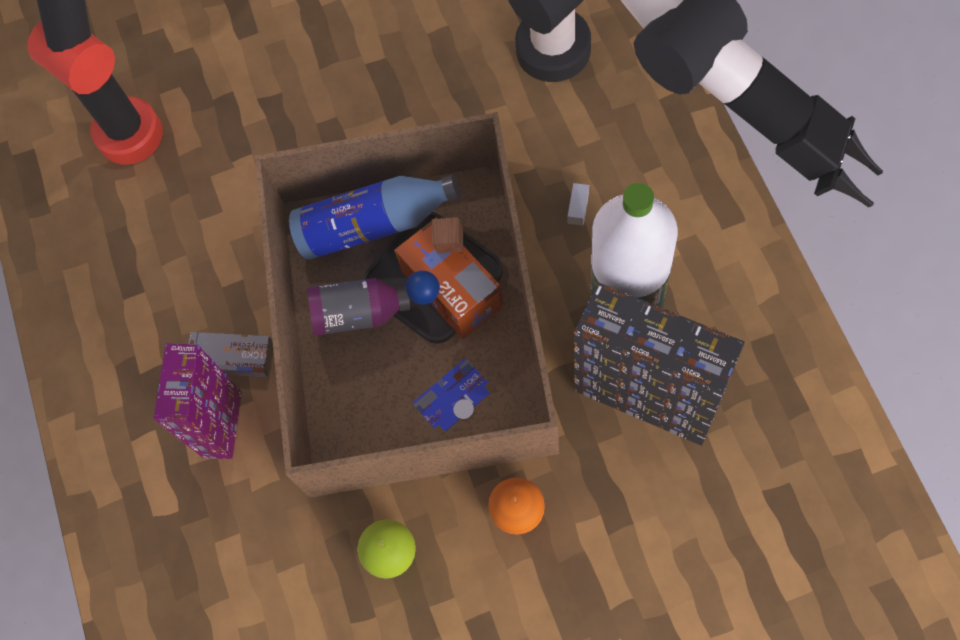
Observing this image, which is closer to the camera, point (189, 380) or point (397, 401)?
point (189, 380)

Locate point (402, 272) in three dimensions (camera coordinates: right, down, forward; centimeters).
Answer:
(-9.8, -6.0, 143.4)

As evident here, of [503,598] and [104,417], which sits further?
[104,417]

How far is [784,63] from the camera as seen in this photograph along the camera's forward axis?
94.50 inches

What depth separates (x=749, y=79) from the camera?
3.697 feet

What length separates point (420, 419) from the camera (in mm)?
1368

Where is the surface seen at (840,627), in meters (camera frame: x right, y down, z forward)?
(0.396, 0.338, 1.249)

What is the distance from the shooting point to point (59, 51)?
52.23 inches

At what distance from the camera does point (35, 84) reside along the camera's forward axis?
1.589m

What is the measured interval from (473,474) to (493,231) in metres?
0.315

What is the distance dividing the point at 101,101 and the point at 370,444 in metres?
0.545

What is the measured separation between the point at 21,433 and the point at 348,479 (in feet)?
3.962

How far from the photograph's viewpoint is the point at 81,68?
1.336 metres

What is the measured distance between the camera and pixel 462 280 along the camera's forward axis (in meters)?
1.348

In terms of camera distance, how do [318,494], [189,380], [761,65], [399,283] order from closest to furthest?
1. [761,65]
2. [189,380]
3. [318,494]
4. [399,283]

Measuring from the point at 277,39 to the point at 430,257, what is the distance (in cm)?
44.5

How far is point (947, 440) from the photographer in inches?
82.34
